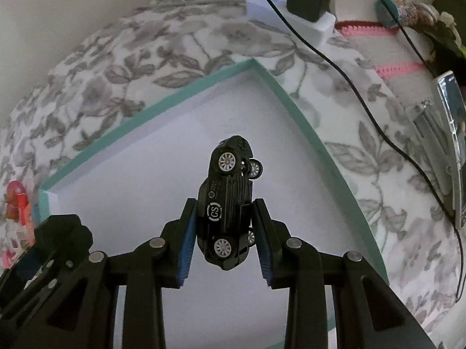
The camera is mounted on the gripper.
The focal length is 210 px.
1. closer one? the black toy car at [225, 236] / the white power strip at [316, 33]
the black toy car
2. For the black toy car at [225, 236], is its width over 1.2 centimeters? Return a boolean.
true
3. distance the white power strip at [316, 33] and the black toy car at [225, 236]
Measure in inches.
about 9.0 inches
